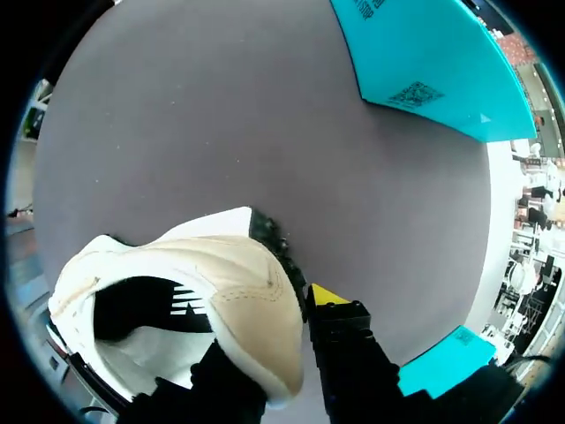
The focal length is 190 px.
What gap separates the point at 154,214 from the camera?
12.7cm

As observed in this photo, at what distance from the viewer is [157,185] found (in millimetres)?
125

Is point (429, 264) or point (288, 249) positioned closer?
point (288, 249)

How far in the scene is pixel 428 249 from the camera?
0.601 ft

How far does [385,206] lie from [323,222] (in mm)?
65

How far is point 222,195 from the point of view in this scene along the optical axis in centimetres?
13.7

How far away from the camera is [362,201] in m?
0.158

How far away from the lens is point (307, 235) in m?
0.153

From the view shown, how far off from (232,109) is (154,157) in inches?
3.17

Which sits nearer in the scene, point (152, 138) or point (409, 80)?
point (409, 80)

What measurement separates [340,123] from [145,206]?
18.8 cm

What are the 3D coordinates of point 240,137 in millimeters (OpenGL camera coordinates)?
(-44, 63, -133)

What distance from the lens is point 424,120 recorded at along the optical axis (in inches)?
6.38

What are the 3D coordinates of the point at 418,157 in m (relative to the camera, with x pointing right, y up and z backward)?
(0.134, 0.065, -0.165)

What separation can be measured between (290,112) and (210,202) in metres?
0.099

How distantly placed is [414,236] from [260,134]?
18.6 cm

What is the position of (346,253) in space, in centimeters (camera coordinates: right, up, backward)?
(4.6, -3.3, -16.2)

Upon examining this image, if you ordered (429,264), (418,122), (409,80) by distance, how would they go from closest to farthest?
(409,80)
(418,122)
(429,264)

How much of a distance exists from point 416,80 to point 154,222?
24.5cm

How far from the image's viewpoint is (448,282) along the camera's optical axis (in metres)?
0.205

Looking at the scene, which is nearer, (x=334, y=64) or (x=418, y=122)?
(x=334, y=64)

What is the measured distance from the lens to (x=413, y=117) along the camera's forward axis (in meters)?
0.159

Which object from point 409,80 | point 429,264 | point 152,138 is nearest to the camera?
point 409,80
